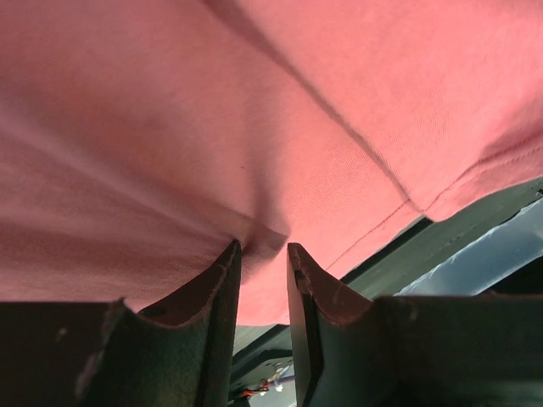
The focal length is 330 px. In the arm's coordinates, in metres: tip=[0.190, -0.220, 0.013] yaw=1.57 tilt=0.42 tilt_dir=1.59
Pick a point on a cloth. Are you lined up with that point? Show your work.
Cloth: pixel (172, 129)
Spot straight below the gripper: (262, 242)
Gap right in the image ≈ -0.026 m
Gap up in the image ≈ 0.069 m
Image right, in the arm's axes = (cos(yaw), sin(yaw)) = (cos(1.57), sin(1.57)) = (0.001, 1.000)
Image up, in the arm's axes = (-sin(yaw), cos(yaw)) = (-1.000, 0.001)
Move = gap right · image right + gap up · image up = -0.026 · (0.001, 1.000) + 0.069 · (-1.000, 0.001) = (-0.069, -0.026) m
Target = tip + move = (0.190, -0.220) + (-0.069, -0.026) = (0.121, -0.246) m
Distance to move = √((-0.069)² + (-0.026)²) = 0.074 m
Lined up (within 0.02 m)? 0.074 ≥ 0.02, so no
